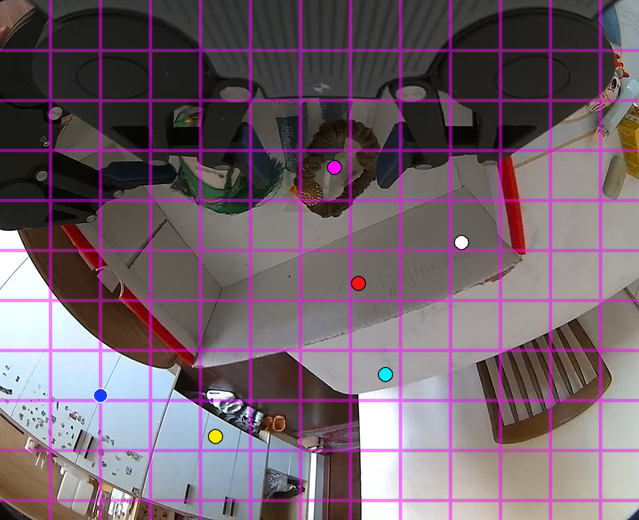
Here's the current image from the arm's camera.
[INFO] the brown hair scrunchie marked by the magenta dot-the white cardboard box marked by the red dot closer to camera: the brown hair scrunchie
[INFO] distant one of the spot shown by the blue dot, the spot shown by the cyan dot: the spot shown by the blue dot
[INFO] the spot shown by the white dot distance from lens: 200 millimetres
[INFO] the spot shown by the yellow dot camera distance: 1706 millimetres
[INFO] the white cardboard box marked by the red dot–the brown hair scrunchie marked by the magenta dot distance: 91 millimetres
